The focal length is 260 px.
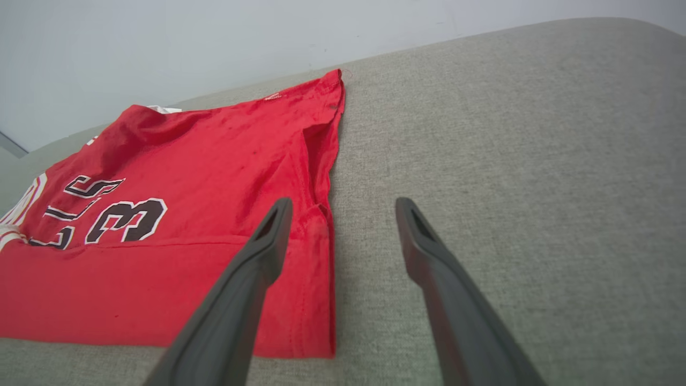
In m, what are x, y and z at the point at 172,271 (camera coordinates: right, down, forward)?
(-0.112, 0.054, 0.171)

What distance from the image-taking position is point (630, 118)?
0.17m

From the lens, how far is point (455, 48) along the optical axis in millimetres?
304

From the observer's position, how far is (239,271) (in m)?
0.07

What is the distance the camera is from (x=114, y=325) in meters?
0.16

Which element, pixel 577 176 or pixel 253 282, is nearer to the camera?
pixel 253 282

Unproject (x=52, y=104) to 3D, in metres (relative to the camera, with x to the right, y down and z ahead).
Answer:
(-0.752, -0.222, 0.639)

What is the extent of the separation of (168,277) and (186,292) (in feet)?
0.07

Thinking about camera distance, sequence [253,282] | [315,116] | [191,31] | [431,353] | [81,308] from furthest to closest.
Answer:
1. [191,31]
2. [315,116]
3. [81,308]
4. [431,353]
5. [253,282]

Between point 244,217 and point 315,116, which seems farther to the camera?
point 315,116

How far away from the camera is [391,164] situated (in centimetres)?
19.0

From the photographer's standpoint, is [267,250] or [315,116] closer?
[267,250]

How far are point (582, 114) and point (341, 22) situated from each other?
413 millimetres

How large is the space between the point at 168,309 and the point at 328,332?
0.337 feet

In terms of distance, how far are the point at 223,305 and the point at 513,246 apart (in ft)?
0.46

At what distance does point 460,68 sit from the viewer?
0.861ft

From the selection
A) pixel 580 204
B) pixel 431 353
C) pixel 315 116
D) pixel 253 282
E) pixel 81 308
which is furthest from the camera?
pixel 315 116

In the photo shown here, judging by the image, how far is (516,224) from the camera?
14.3cm

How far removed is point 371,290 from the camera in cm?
13.9

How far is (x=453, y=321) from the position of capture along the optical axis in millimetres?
62

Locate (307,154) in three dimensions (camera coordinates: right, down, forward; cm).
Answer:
(-2.5, -2.5, 18.9)

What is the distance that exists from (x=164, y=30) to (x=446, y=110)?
564mm

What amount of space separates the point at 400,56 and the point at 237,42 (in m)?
0.35
